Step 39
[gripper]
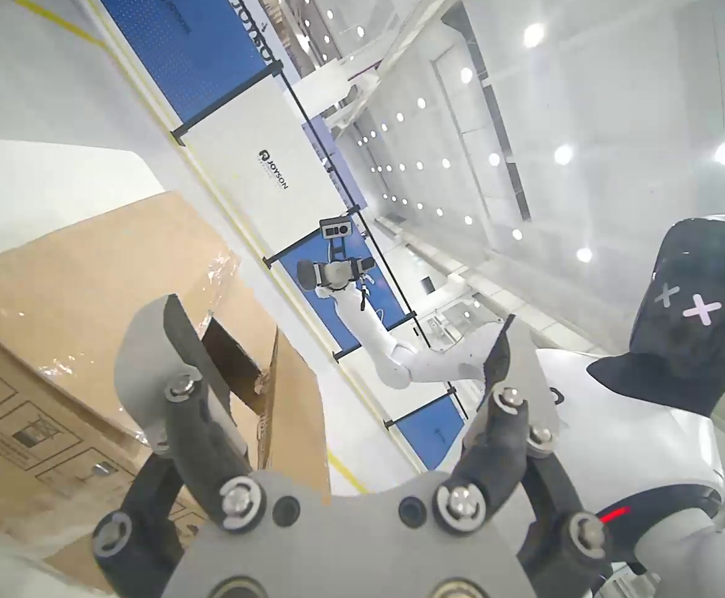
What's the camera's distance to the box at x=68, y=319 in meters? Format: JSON {"estimate_m": 0.15}
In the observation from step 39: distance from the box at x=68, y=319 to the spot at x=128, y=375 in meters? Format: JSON {"estimate_m": 0.12}
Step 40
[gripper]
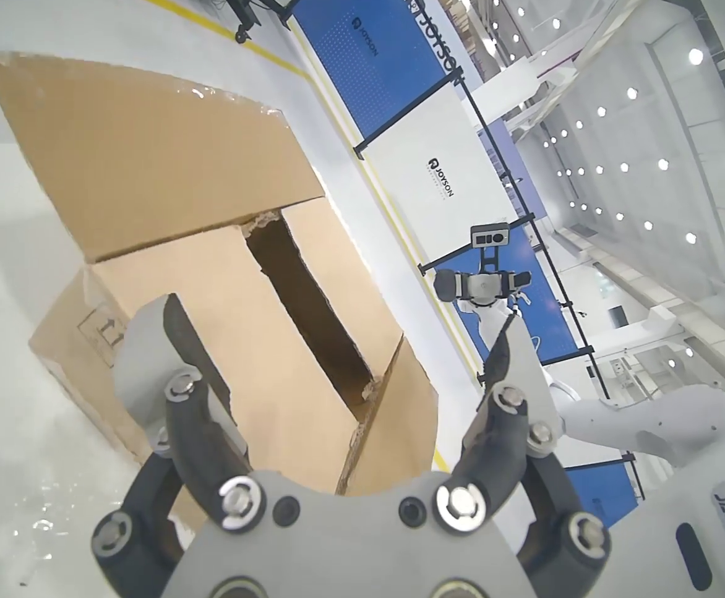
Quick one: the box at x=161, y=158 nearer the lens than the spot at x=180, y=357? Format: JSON {"estimate": false}
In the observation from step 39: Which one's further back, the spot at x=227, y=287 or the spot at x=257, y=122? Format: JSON {"estimate": "spot at x=257, y=122"}
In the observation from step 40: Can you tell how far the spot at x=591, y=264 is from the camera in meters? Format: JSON {"estimate_m": 5.60}
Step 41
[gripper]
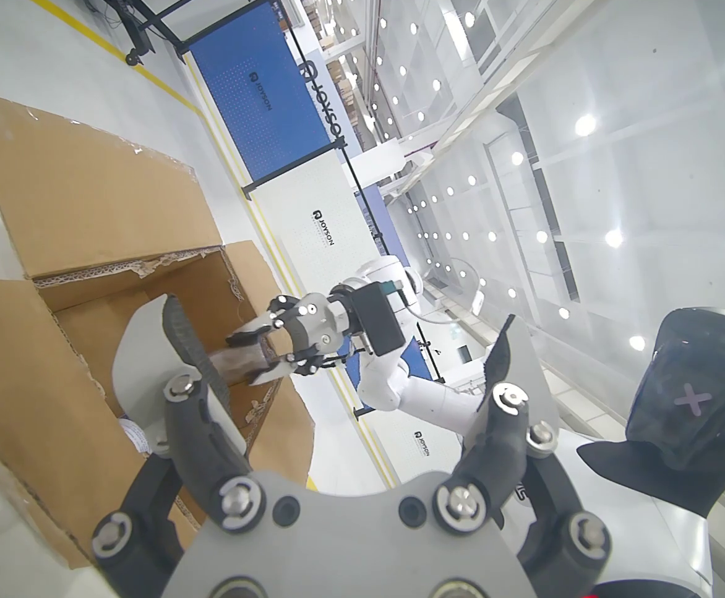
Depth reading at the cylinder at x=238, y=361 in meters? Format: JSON {"estimate_m": 0.28}
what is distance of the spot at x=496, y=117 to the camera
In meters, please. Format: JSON {"estimate_m": 5.26}
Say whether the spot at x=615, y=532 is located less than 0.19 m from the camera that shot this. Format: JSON {"estimate": false}
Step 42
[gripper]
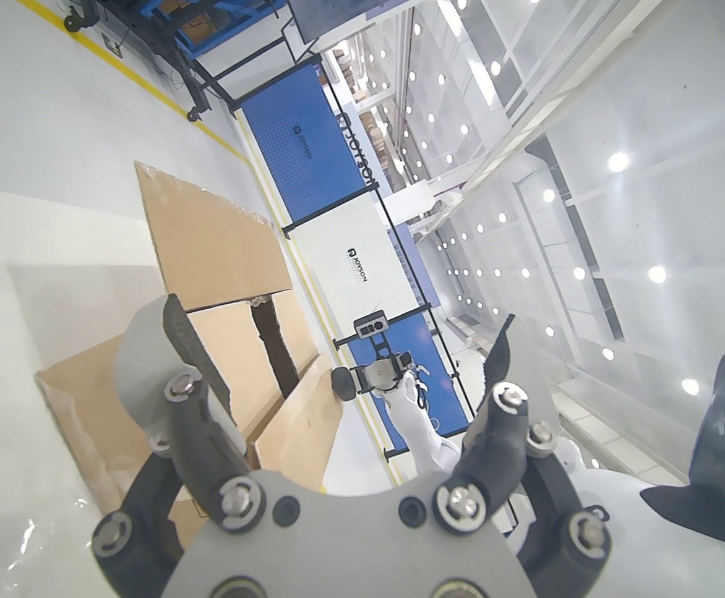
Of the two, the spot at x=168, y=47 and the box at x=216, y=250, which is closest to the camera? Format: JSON {"estimate": "box at x=216, y=250"}
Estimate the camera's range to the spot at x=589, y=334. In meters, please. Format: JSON {"estimate_m": 5.27}
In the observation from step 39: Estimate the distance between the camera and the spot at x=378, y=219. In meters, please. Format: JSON {"estimate_m": 7.20}
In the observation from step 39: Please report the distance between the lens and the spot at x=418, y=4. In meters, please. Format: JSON {"estimate_m": 4.29}
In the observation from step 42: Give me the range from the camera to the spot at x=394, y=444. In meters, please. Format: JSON {"estimate_m": 3.51}
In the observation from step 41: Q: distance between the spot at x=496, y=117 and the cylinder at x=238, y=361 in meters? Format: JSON {"estimate_m": 6.49}
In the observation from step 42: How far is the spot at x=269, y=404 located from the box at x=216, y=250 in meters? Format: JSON {"estimate_m": 0.17}
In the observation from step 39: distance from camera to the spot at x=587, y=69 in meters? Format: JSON {"estimate_m": 3.55}
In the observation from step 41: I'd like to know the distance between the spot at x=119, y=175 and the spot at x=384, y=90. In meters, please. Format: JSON {"estimate_m": 8.18}
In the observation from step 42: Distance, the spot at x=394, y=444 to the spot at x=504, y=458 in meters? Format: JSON {"estimate_m": 3.86}
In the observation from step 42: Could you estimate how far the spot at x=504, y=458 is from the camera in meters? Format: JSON {"estimate_m": 0.07}
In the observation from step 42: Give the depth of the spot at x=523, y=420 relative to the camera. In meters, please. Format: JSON {"estimate_m": 0.08}
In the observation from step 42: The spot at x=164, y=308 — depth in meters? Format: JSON {"estimate_m": 0.09}
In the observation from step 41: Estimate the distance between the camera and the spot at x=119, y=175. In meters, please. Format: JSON {"estimate_m": 0.26}
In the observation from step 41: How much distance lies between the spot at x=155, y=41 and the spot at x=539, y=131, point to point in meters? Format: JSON {"estimate_m": 5.21}
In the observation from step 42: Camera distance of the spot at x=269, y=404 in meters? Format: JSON {"estimate_m": 0.30}
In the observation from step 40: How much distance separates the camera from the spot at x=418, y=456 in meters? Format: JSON {"estimate_m": 0.34}
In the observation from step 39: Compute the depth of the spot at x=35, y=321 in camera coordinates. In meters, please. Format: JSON {"estimate_m": 0.13}
